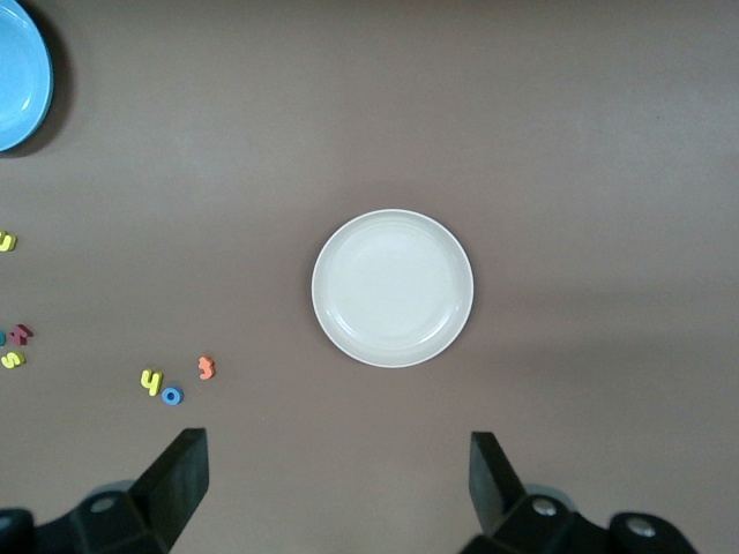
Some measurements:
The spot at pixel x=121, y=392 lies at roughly 61.8 cm from the camera.
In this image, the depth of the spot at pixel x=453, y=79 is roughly 52.9 cm.
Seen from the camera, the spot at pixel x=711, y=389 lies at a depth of 57.3 cm.
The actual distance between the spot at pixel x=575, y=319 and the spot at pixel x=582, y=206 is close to 14.3 cm.
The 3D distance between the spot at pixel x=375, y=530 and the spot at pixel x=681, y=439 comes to 43.3 cm.
